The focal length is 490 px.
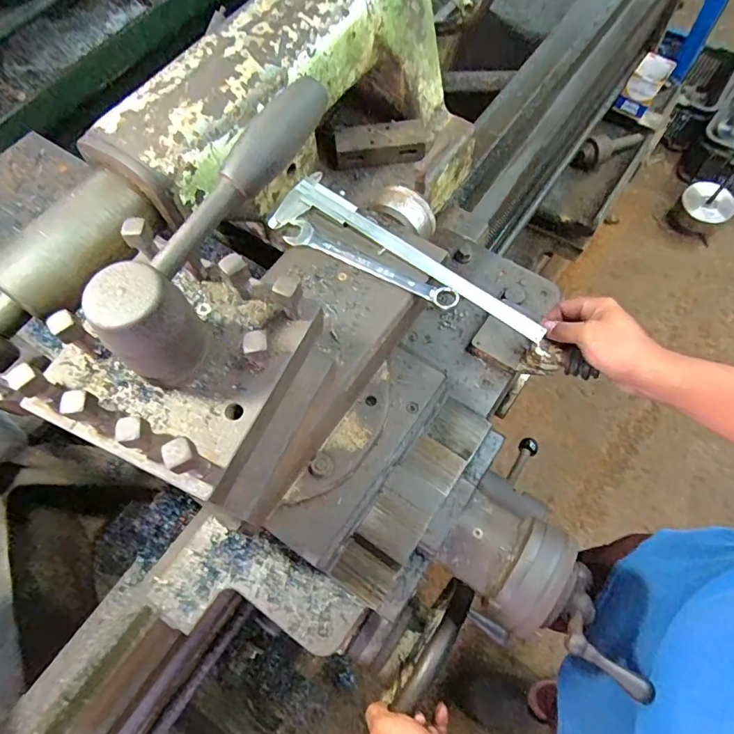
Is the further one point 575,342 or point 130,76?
point 130,76

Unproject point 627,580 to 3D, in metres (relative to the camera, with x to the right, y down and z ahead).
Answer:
(0.314, 0.257, 0.590)

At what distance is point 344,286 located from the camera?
1.520 feet

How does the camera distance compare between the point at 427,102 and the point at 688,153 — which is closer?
the point at 427,102

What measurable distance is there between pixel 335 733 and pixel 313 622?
1.00m

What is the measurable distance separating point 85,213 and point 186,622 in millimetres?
373

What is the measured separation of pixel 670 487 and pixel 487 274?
115.1 cm

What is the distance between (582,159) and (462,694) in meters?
1.40

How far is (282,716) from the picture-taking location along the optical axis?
117.8 centimetres

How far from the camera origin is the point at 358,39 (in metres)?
0.51

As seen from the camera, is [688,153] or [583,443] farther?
[688,153]

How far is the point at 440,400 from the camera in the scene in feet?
1.70

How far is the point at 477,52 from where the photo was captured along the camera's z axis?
3.196 ft

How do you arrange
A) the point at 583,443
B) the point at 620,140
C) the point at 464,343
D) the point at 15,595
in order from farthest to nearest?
the point at 583,443 → the point at 620,140 → the point at 15,595 → the point at 464,343

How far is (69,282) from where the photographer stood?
386mm

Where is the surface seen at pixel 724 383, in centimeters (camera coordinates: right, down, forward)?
(31.1, 1.4, 42.5)

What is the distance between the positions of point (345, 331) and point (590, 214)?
3.570 ft

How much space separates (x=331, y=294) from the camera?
1.513 feet

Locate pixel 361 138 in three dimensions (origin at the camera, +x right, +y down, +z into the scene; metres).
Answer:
(-0.007, -0.287, 0.613)

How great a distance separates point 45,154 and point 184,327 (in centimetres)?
58.0

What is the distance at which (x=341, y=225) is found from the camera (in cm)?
48.9

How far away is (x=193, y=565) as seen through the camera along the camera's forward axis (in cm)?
47.6

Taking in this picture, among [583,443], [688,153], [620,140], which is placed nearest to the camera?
[620,140]
